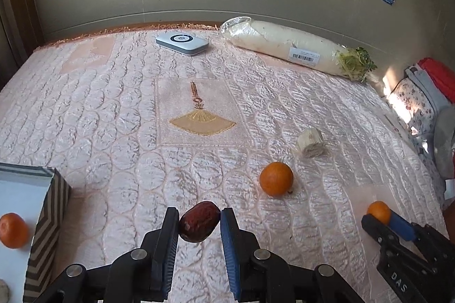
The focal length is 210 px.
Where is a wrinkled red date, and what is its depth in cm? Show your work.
Pixel: (202, 218)
Opposite edges: (188, 210), (210, 233)
Size in pixels = √((210 - 188)² + (233 - 210)²) = 32 px
Actual size ≈ 1.8 cm
Distance = focal length × actual size / size in pixels = 210 × 1.8 / 32 = 11.8 cm
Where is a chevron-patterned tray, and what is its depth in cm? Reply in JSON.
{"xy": [24, 188], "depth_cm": 18.0}
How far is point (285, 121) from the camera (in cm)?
26.0
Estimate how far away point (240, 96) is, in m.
0.284
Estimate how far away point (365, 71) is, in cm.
31.5
